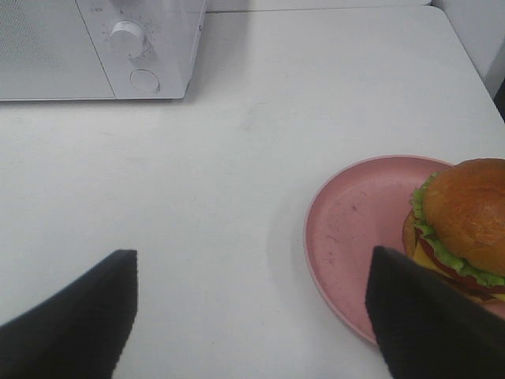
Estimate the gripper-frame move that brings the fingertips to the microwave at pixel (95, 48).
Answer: left: 17.8cm, then up: 4.3cm, then forward: 39.4cm
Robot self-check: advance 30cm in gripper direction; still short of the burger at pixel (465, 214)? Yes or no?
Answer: no
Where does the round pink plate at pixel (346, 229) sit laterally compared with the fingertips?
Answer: right: 9.8cm
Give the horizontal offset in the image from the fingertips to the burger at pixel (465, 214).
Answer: right: 14.6cm
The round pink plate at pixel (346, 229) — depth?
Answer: about 38.7cm
